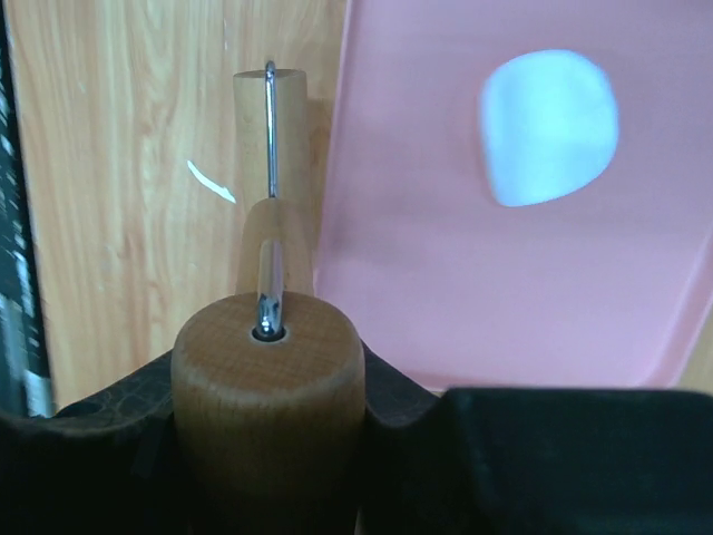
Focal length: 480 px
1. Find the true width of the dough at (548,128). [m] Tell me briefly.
The width of the dough at (548,128) is 0.07m.
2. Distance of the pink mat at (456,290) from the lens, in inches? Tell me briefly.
Looking through the camera, the pink mat at (456,290) is about 11in away.
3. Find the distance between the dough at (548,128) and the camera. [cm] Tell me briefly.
The dough at (548,128) sits 24cm from the camera.
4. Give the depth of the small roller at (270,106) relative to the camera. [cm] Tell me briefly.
In this image, the depth of the small roller at (270,106) is roughly 19cm.
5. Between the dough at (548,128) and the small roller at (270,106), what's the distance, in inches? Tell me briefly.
distance from the dough at (548,128) to the small roller at (270,106) is roughly 6in
